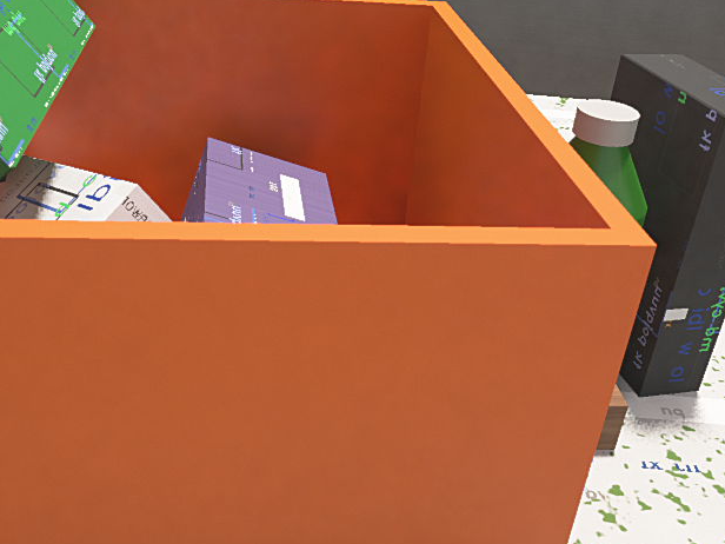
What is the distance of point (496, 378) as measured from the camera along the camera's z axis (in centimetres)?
28.4

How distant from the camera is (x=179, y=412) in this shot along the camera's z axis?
274 millimetres

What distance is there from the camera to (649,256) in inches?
10.52

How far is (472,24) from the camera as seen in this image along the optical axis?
3.361 feet

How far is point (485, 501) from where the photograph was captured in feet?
1.027

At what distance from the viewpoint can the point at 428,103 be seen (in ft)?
1.693

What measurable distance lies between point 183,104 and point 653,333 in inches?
11.85

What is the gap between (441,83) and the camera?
486 mm

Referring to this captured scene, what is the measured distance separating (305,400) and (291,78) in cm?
29.0

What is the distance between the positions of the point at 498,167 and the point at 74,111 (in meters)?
0.269

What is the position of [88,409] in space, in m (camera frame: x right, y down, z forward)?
(-0.085, 0.043, 0.269)

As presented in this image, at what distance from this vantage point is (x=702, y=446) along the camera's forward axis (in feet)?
1.484

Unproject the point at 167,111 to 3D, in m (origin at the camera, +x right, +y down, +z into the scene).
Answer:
(-0.117, -0.097, 0.521)

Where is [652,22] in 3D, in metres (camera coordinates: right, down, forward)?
(0.341, -0.293, 1.021)

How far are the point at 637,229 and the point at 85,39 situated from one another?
288 millimetres

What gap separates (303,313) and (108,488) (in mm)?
92

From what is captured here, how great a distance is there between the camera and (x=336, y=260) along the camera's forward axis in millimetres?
253
